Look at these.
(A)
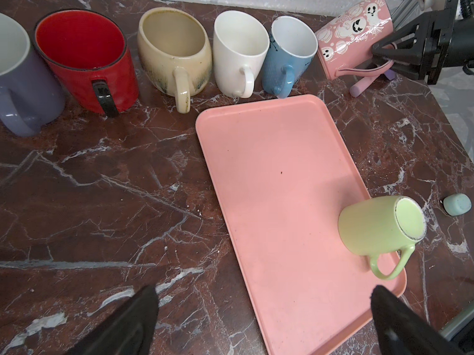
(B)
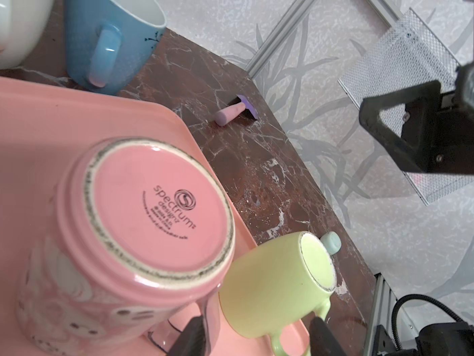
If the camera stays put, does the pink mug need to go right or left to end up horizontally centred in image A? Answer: Left.
